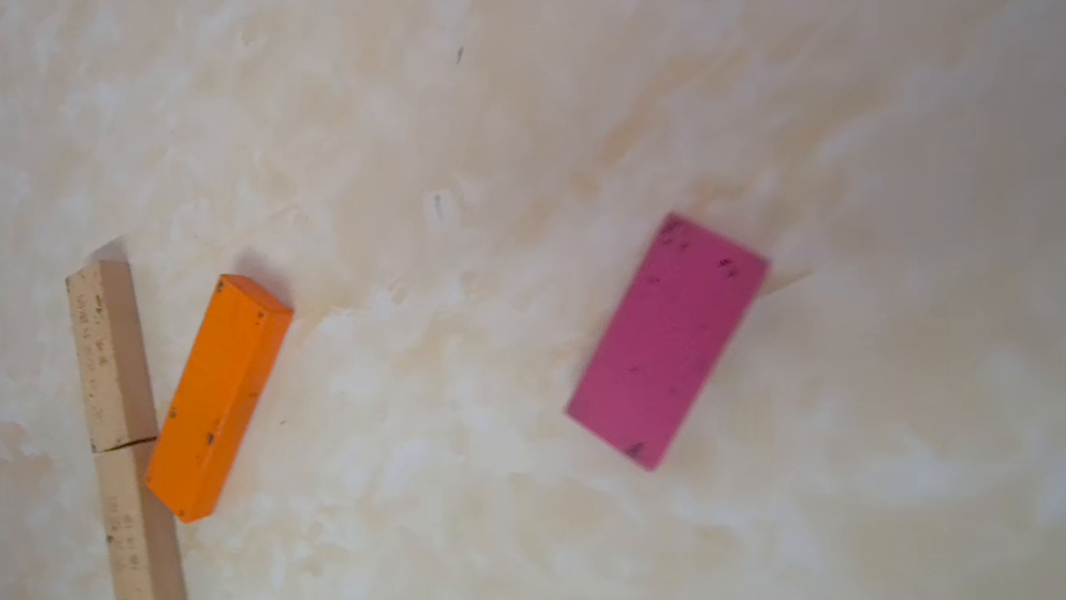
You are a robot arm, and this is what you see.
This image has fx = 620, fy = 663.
The magenta block @ [689, 297] is bigger or the orange block @ [243, 327] is bigger? Tell me briefly.
That's the orange block.
What's the actual width across the plain block @ [103, 293]? Tell me briefly.
1.1 in, roughly.
Please tell me the depth of the orange block @ [243, 327] as seen from the camera. Tell me briefly.
Maybe 9.0 in.
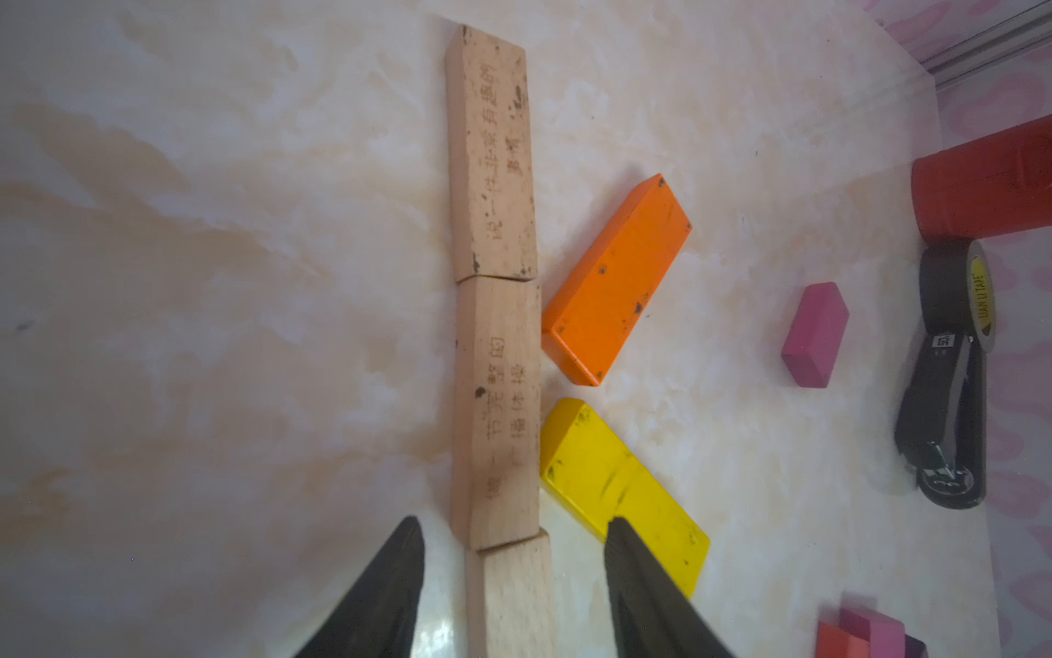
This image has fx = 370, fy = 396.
What's the actual width across the purple block @ [808, 350]? Tell me briefly.
1.2 in, roughly.
Please tell me the depth of the yellow block @ [593, 474] as seen from the camera. Tell me briefly.
Maybe 5.1 in.
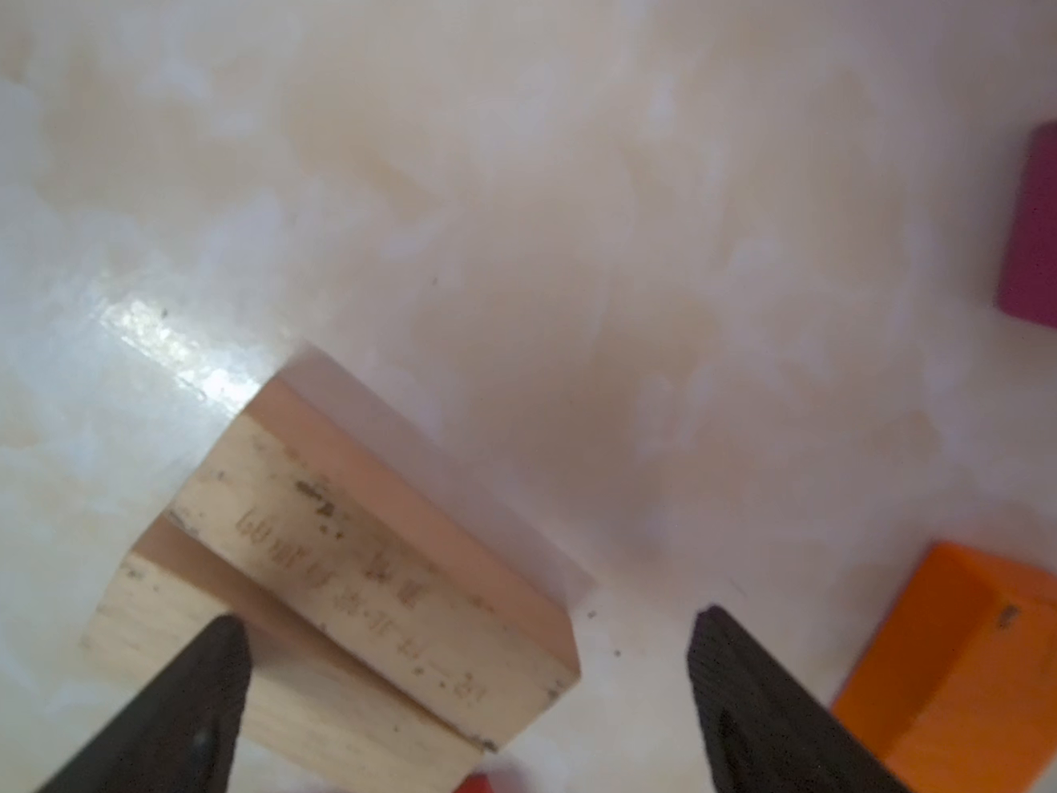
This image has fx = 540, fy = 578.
Please tell me the depth of the orange block @ [998, 652] as seen from the camera. Tell me briefly.
Maybe 3.7 in.
